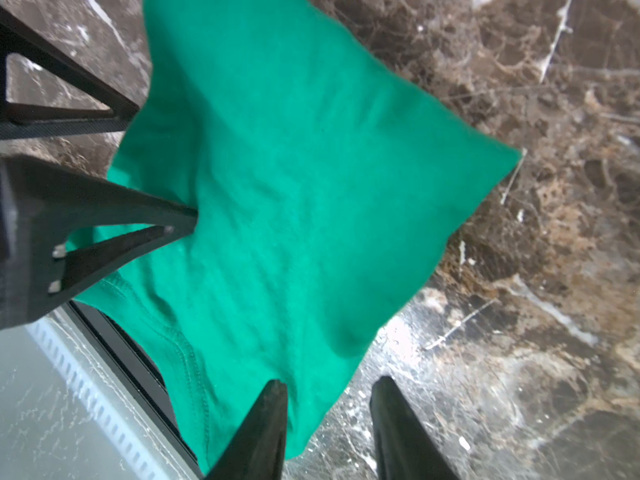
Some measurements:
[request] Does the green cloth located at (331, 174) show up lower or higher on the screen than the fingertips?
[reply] Higher.
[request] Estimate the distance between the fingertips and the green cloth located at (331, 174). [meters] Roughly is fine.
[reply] 0.08 m.
